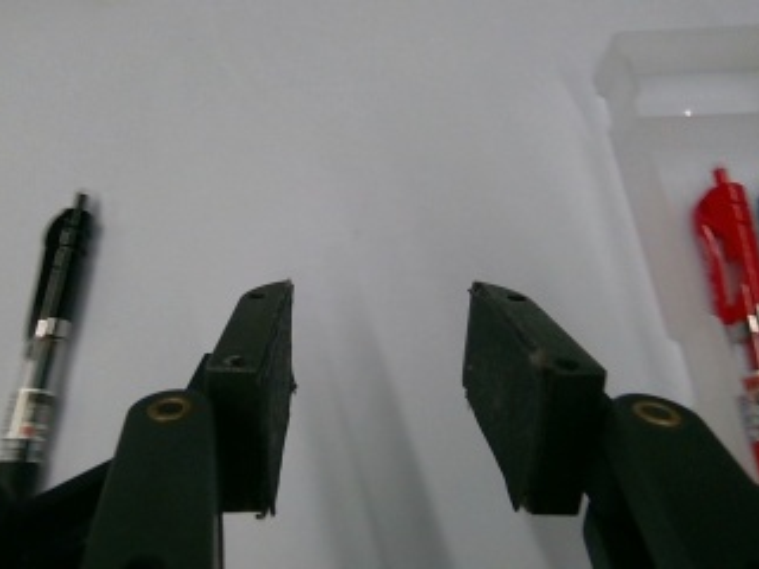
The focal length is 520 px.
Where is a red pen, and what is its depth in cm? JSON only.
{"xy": [722, 214], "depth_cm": 17.4}
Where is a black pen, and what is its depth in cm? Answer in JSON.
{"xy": [69, 231], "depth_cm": 18.4}
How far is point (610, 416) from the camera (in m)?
0.068
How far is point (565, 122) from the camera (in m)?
0.203
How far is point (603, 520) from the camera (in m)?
0.068
